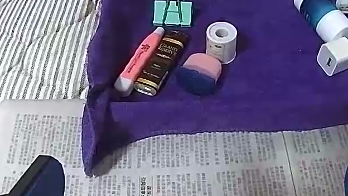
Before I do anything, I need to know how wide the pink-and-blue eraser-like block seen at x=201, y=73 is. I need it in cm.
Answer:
Something like 3.6 cm.
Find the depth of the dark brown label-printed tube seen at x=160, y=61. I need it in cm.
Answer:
Around 32.3 cm.
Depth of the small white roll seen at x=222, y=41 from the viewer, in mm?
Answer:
314 mm or so.
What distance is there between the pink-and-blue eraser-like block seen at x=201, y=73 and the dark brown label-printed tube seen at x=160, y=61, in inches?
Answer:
About 1.8 in apart.
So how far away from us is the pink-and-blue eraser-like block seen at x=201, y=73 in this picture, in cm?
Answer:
It's roughly 30.3 cm from the lens.
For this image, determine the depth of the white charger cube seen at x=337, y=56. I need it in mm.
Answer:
It's about 308 mm away.
